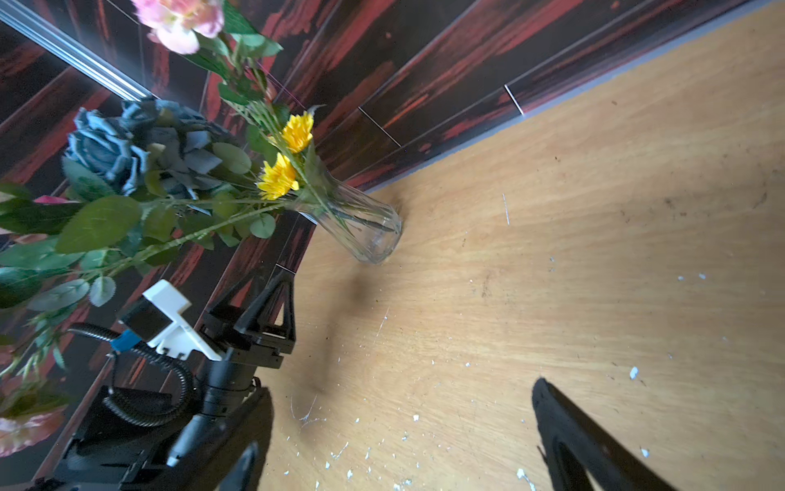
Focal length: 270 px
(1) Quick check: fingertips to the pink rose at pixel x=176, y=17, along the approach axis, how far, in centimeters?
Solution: 21.6 centimeters.
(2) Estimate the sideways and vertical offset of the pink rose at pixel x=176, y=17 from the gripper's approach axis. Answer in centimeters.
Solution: Left: 18.6 centimeters; up: 14.2 centimeters.
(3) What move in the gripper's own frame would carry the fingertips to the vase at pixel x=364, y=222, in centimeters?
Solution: Left: 5.8 centimeters; down: 8.6 centimeters; forward: 35.7 centimeters.
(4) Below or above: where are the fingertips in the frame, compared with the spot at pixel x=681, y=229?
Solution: Below.
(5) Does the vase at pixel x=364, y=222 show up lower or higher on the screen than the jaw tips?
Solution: Higher.
